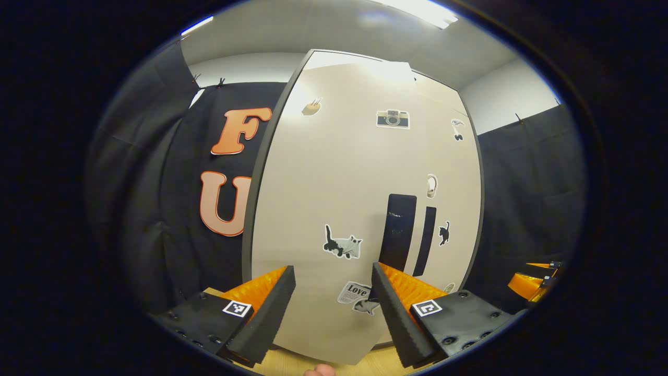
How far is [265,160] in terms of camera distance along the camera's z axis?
0.262 m

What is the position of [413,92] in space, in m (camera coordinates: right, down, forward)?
(0.204, -0.286, 0.322)

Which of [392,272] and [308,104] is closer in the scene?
[392,272]

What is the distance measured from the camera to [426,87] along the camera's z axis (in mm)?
338

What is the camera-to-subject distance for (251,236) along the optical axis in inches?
9.46

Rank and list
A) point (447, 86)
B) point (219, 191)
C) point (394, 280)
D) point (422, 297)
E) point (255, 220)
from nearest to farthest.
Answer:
point (422, 297) < point (394, 280) < point (255, 220) < point (447, 86) < point (219, 191)

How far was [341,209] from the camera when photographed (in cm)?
26.0

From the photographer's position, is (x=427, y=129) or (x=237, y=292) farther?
(x=427, y=129)

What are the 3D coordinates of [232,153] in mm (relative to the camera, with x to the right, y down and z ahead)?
(-497, -207, 696)

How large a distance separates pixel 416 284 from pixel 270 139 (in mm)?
305

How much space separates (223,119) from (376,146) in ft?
2.910

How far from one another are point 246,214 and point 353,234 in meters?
0.179

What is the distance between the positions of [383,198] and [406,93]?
305mm

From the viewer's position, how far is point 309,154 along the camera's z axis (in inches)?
10.63

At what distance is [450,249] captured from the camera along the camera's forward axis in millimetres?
275

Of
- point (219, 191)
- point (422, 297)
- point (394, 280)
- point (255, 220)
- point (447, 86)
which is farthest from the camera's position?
point (219, 191)

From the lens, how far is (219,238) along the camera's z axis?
655 millimetres

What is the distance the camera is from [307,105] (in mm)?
287

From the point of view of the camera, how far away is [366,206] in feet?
0.865

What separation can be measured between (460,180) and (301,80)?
444mm

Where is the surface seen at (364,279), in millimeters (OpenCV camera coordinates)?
(52, 172, 245)

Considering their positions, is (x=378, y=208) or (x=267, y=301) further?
(x=378, y=208)

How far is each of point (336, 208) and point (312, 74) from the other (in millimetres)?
356
